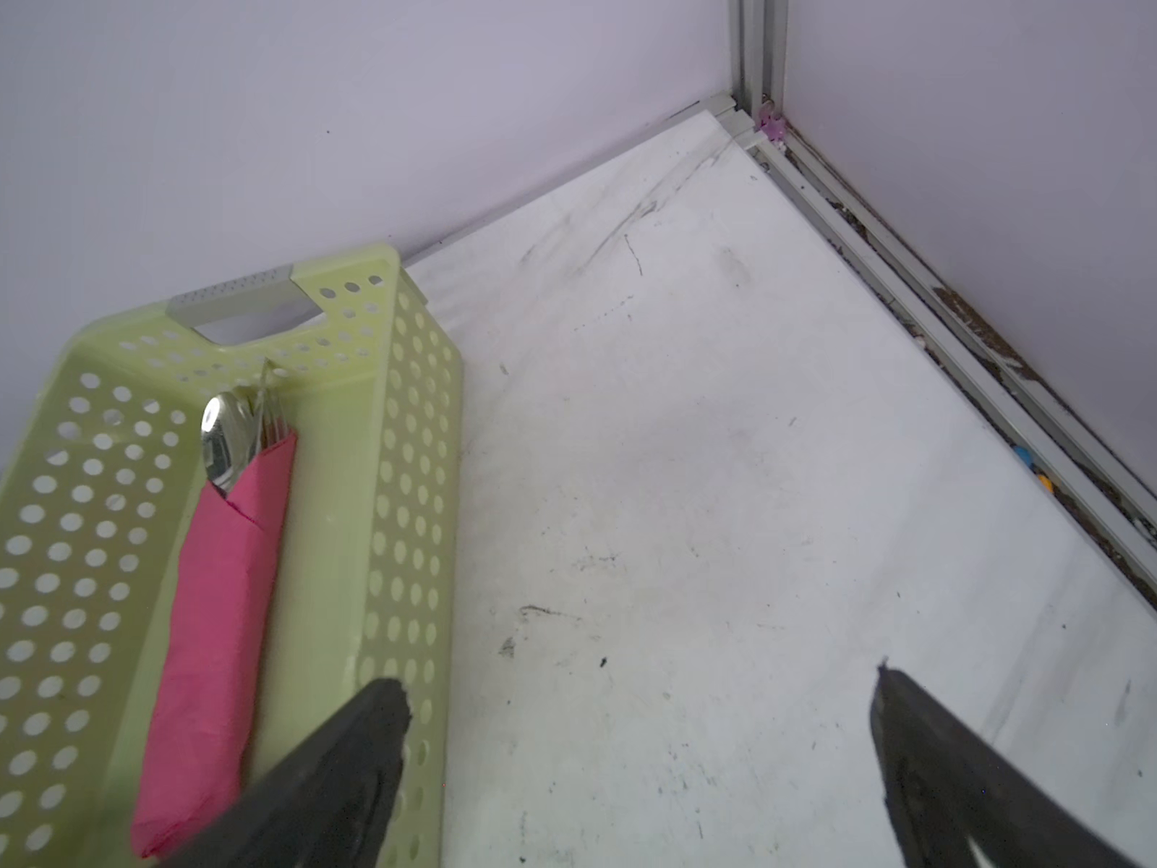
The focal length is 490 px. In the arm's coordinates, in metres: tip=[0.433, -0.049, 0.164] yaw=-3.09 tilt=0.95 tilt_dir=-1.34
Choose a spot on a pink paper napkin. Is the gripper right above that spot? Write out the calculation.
Pink paper napkin: pixel (222, 601)
Spot straight below the gripper: (700, 688)
Gap right in the picture ≈ -0.244 m
Gap up in the picture ≈ 0.040 m
Picture right, in the arm's axes = (cos(yaw), sin(yaw)) = (cos(-3.09), sin(-3.09)) = (-0.999, -0.052)
Picture up, in the arm's axes = (-sin(yaw), cos(yaw)) = (0.052, -0.999)
Move = gap right × picture right + gap up × picture up = -0.244 × (-0.999, -0.052) + 0.040 × (0.052, -0.999) = (0.246, -0.027) m
New position = tip + move = (0.433, -0.049) + (0.246, -0.027) = (0.679, -0.076) m
Length of the move = √(0.246² + (-0.027)²) = 0.247 m
Lined up (within 0.02 m)? 0.247 ≥ 0.02, so no
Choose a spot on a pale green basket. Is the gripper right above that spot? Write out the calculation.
Pale green basket: pixel (410, 450)
Spot straight below the gripper: (700, 688)
Gap right in the picture ≈ -0.126 m
Gap up in the picture ≈ 0.097 m
Picture right, in the arm's axes = (cos(yaw), sin(yaw)) = (cos(-3.09), sin(-3.09)) = (-0.999, -0.052)
Picture up, in the arm's axes = (-sin(yaw), cos(yaw)) = (0.052, -0.999)
Move = gap right × picture right + gap up × picture up = -0.126 × (-0.999, -0.052) + 0.097 × (0.052, -0.999) = (0.131, -0.090) m
New position = tip + move = (0.433, -0.049) + (0.131, -0.090) = (0.564, -0.139) m
Length of the move = √(0.131² + (-0.090)²) = 0.159 m
Lined up (within 0.02 m)? 0.159 ≥ 0.02, so no
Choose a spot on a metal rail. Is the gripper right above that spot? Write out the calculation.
Metal rail: pixel (1072, 450)
Spot straight below the gripper: (700, 688)
Gap right in the picture ≈ 0.189 m
Gap up in the picture ≈ 0.098 m
Picture right, in the arm's axes = (cos(yaw), sin(yaw)) = (cos(-3.09), sin(-3.09)) = (-0.999, -0.052)
Picture up, in the arm's axes = (-sin(yaw), cos(yaw)) = (0.052, -0.999)
Move = gap right × picture right + gap up × picture up = 0.189 × (-0.999, -0.052) + 0.098 × (0.052, -0.999) = (-0.184, -0.108) m
New position = tip + move = (0.433, -0.049) + (-0.184, -0.108) = (0.249, -0.157) m
Length of the move = √((-0.184)² + (-0.108)²) = 0.213 m
Lined up (within 0.02 m)? 0.213 ≥ 0.02, so no
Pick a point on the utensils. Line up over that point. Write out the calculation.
Utensils: pixel (224, 440)
Spot straight below the gripper: (700, 688)
Gap right in the picture ≈ -0.278 m
Gap up in the picture ≈ 0.128 m
Picture right, in the arm's axes = (cos(yaw), sin(yaw)) = (cos(-3.09), sin(-3.09)) = (-0.999, -0.052)
Picture up, in the arm's axes = (-sin(yaw), cos(yaw)) = (0.052, -0.999)
Move = gap right × picture right + gap up × picture up = -0.278 × (-0.999, -0.052) + 0.128 × (0.052, -0.999) = (0.284, -0.113) m
New position = tip + move = (0.433, -0.049) + (0.284, -0.113) = (0.717, -0.162) m
Length of the move = √(0.284² + (-0.113)²) = 0.306 m
Lined up before the move (within 0.02 m)? 0.306 ≥ 0.02, so no
